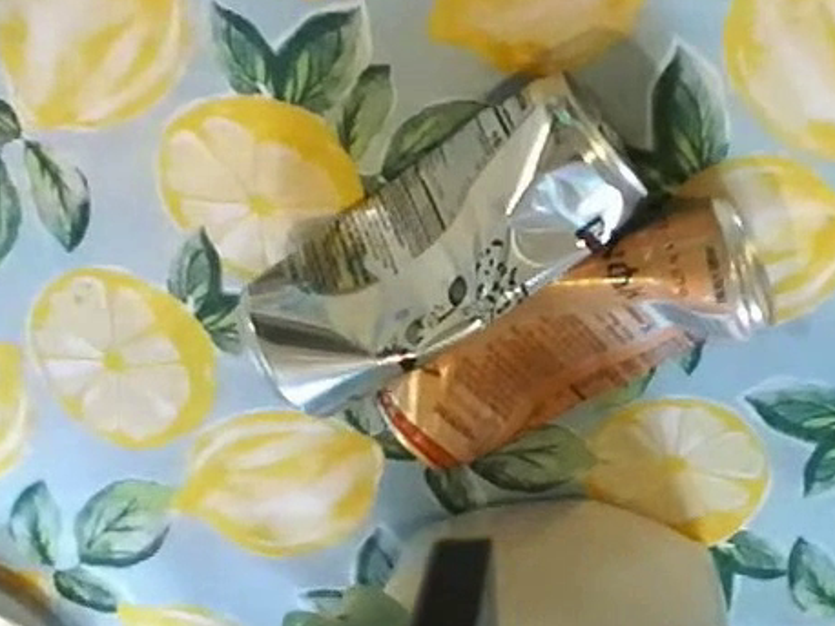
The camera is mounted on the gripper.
> What length does the crushed silver can near (518, 198) have? Round it.
15cm
